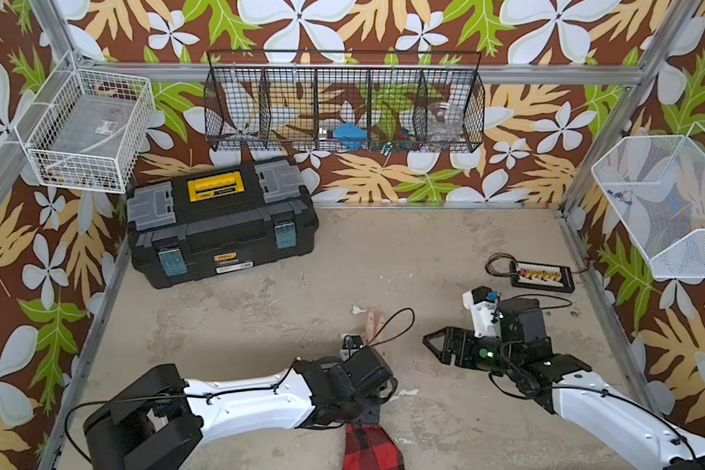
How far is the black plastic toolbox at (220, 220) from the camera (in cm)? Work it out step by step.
Opposite edges: (210, 170), (231, 271)
Real size ≈ 24.0 cm
Apparent size = sqrt((231 - 210)^2 + (271 - 170)^2) = 103 px
Focal length ≈ 450 px
Distance from the camera = focal length * real size / apparent size = 450 * 24.0 / 103 = 104.9 cm
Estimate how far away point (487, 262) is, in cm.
110.3
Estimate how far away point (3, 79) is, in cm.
75.6
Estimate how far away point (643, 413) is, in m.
0.522
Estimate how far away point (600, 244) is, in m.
1.129
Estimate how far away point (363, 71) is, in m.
0.933
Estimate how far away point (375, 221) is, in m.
1.201
